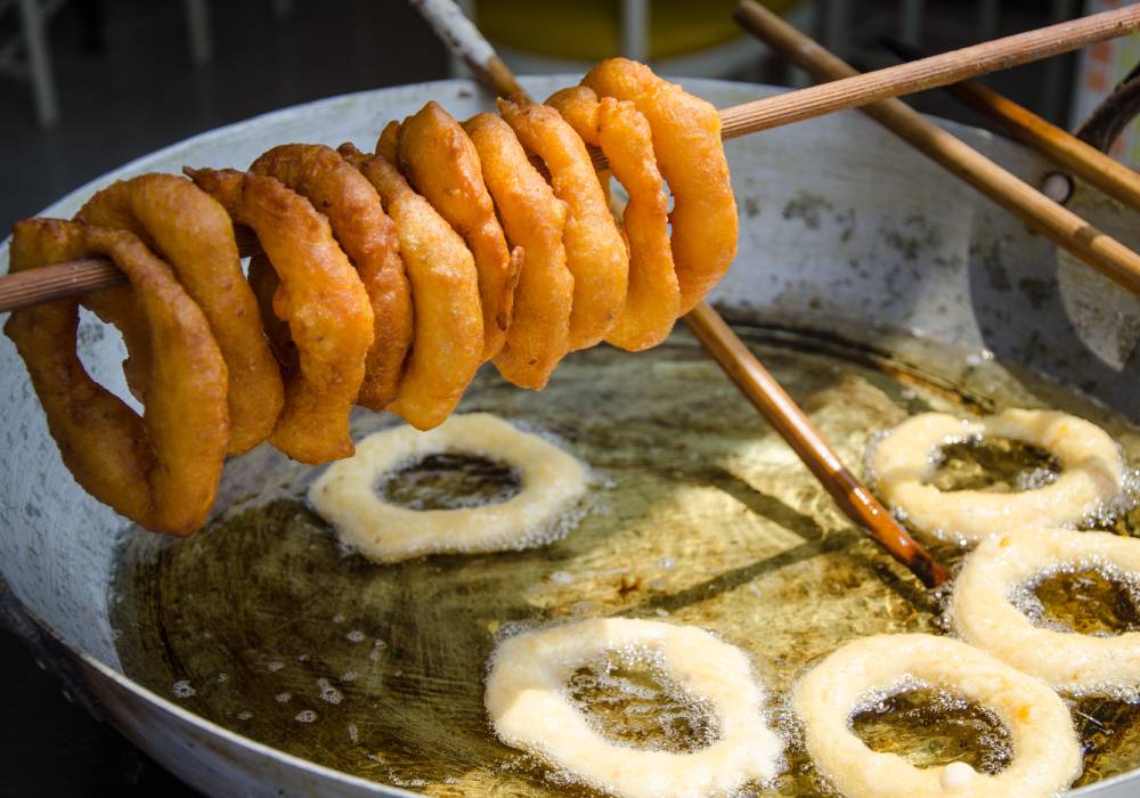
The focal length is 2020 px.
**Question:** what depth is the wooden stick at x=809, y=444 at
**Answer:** 0.792 m.

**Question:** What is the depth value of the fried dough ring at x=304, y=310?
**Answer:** 0.625 m.

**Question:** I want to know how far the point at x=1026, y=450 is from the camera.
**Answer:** 0.839 m.

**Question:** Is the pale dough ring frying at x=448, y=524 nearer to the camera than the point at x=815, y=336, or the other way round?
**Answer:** The pale dough ring frying at x=448, y=524.

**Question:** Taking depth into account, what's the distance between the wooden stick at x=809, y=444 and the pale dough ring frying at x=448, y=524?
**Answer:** 0.145 m.

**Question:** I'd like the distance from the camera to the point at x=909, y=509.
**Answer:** 0.801 m.

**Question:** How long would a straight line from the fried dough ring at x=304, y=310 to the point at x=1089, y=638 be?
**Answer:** 0.309 m.

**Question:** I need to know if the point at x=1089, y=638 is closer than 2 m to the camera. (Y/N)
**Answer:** Y.

